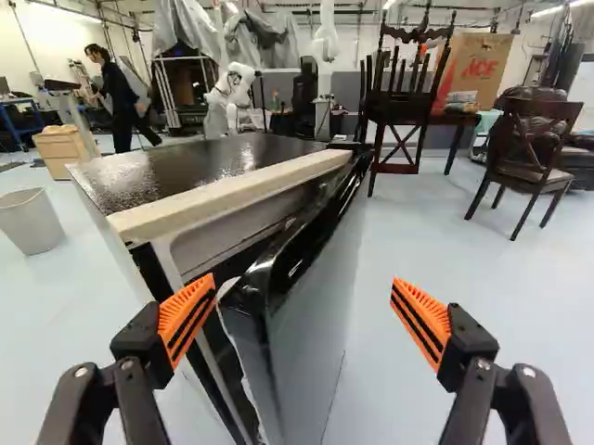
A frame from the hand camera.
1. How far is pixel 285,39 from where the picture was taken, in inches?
132.8
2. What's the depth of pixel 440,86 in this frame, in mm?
2127
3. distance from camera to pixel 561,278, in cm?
127.2
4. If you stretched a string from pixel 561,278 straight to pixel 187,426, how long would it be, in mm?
2004
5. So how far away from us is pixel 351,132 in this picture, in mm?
3117
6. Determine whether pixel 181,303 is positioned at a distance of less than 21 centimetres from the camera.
yes
